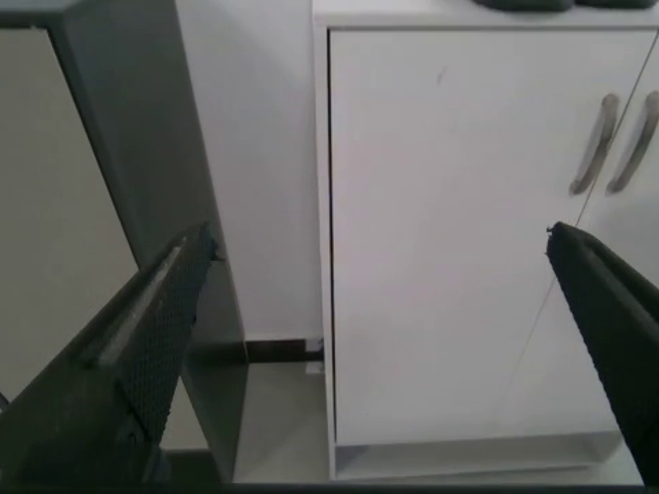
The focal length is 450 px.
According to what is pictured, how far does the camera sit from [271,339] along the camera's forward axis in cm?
83.0

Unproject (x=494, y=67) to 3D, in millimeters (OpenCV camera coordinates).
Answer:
(111, -120, 298)

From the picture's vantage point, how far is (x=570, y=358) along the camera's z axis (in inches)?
20.67

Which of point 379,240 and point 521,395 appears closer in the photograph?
point 379,240

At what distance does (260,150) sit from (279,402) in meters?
0.45

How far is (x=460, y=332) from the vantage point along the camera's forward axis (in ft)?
1.57

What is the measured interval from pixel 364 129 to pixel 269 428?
613 millimetres

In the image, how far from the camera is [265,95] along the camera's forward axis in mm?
553

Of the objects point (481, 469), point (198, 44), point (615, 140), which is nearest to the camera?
point (615, 140)

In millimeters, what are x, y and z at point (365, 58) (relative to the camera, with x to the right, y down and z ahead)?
(24, -121, 289)

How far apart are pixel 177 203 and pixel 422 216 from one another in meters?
0.26

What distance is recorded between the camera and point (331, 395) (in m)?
0.55

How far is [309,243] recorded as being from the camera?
2.295ft

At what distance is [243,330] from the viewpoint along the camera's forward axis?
0.81 metres

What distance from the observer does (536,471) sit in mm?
731

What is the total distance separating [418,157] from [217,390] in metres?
0.46

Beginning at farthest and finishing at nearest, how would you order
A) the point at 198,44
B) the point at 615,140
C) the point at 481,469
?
1. the point at 481,469
2. the point at 198,44
3. the point at 615,140

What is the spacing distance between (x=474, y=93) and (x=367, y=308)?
222 millimetres

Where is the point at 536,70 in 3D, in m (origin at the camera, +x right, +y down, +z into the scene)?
(0.140, -0.120, 0.301)

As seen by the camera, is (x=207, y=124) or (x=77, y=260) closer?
(x=77, y=260)

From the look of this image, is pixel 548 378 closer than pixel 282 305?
Yes

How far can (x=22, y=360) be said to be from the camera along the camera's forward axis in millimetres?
481

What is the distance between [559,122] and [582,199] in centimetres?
8.2
